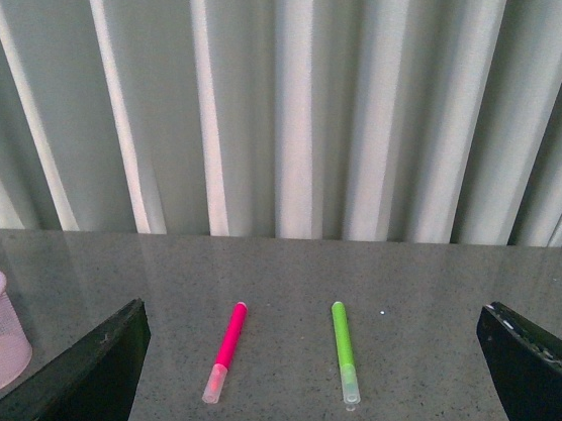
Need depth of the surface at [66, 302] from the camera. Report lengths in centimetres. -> ~51.3 centimetres
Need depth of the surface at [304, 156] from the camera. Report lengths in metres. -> ~0.587 metres
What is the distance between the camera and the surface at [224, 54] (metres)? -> ~0.527 metres
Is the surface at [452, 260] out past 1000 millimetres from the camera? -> No
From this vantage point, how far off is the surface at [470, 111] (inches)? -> ~21.0 inches
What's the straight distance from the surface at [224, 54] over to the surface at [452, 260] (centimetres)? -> ~43.9 centimetres
